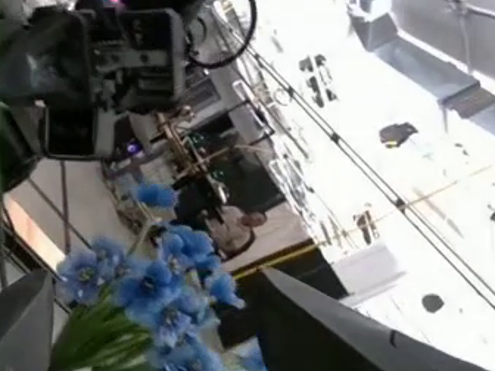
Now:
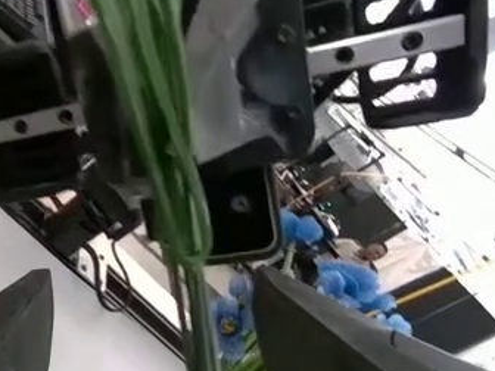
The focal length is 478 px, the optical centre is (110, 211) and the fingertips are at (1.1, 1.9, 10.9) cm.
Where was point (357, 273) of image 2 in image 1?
[193, 236]
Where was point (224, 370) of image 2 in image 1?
[78, 312]
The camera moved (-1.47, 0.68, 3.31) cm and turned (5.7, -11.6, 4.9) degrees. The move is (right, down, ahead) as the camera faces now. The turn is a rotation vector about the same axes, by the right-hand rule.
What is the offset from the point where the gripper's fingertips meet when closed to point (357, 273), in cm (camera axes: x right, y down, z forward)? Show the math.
Same point in image 1: (193, 236)
Lens distortion: small
Without the rotation = (193, 236) rotated by (-5.7, 11.6, -4.9) degrees = (303, 275)
Shift in x = 303 - 357 = -54 px
Pixels from centre = 303 - 110 = 193 px
Depth = (focal length * move right - pixels from centre * move ahead) / shift = (478 * (-1.47) - 193 * 3.31) / (-54) = (-702.66 - 638.83) / (-54) = -1341.49 / (-54) = 24.8 cm
Right of the camera = (x - centre x) * depth / focal length = (357 - 110) * 24.8 / 478 = 12.8 cm
Down from the camera = (y - centre y) * depth / focal length = (273 - 211) * 24.8 / 478 = 3.2 cm
From the fingertips = (right, down, depth) - fingertips = (12.8, 3.2, 24.8) - (1.1, 1.9, 10.9) = (11.7, 1.3, 13.9) cm
If I closed now, would that point be between the fingertips? no
